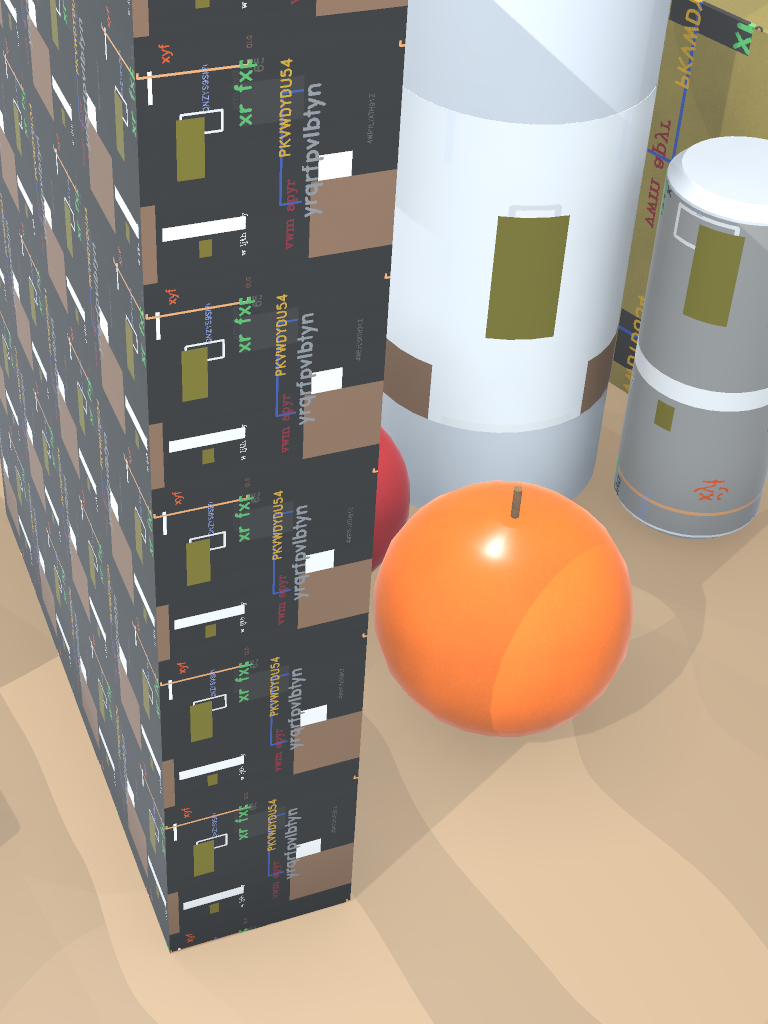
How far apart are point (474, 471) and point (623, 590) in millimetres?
107

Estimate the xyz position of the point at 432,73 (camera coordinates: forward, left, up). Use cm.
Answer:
(52.7, -1.5, 13.2)

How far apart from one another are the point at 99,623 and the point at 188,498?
0.105 metres

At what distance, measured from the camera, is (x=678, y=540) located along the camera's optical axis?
0.621 metres

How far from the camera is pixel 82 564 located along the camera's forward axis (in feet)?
1.569

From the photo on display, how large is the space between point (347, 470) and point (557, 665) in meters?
0.136

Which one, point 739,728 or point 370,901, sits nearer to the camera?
point 370,901

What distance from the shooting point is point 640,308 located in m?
0.664

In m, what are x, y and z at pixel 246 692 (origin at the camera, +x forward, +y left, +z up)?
(0.422, 0.033, -0.043)

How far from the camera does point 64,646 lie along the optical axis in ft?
1.782

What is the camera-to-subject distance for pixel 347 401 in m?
0.378

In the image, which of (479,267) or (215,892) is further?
(479,267)

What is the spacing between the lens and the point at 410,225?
0.563 meters

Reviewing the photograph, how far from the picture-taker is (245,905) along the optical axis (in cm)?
47.3

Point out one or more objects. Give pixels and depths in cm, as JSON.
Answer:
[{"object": "can", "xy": [702, 349], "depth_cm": 56.9}]

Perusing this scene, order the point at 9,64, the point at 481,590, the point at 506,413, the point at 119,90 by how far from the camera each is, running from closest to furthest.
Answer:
the point at 119,90
the point at 9,64
the point at 481,590
the point at 506,413

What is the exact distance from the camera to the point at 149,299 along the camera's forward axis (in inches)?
13.48

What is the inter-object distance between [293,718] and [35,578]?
17.0 centimetres
